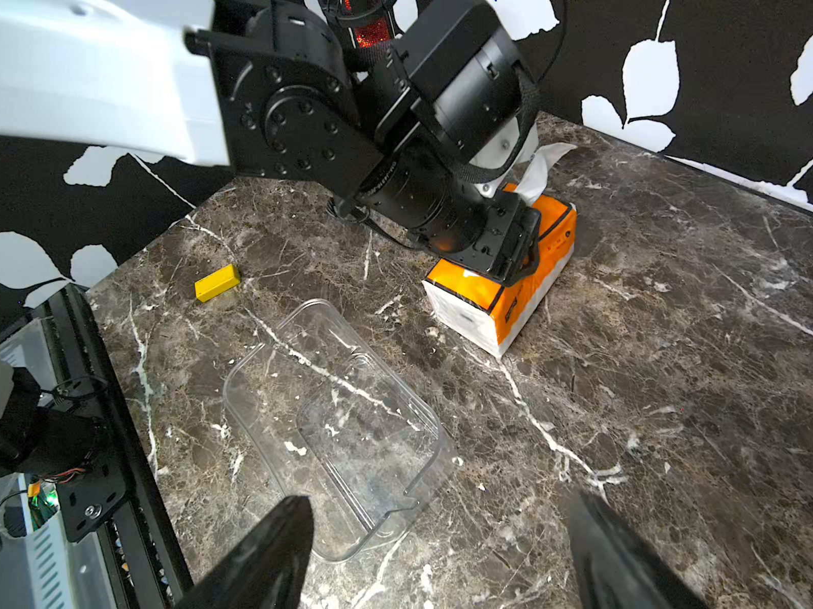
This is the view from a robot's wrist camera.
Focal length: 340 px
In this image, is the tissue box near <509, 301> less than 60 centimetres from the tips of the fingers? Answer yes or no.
Yes
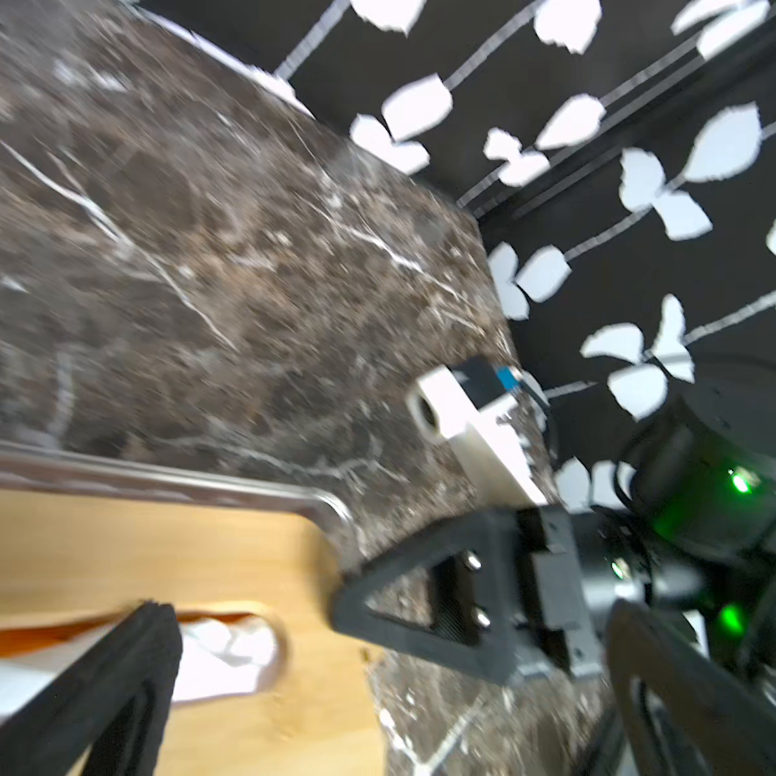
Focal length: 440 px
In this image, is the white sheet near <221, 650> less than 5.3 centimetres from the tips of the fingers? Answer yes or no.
No
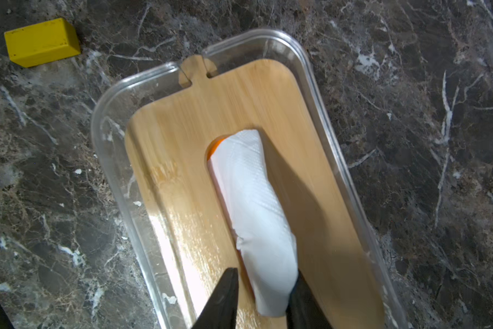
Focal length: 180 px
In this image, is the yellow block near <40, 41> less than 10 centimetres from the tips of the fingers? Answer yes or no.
No
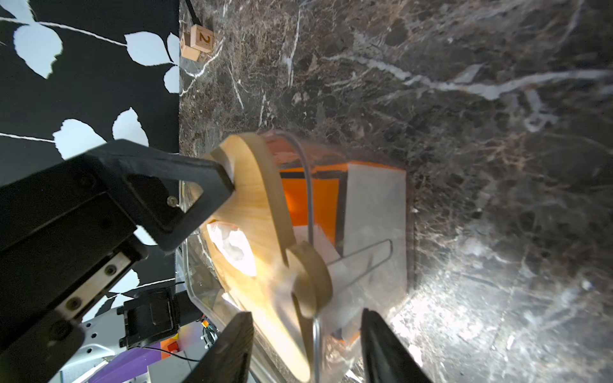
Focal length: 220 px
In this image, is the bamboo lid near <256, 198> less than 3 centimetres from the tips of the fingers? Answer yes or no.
No
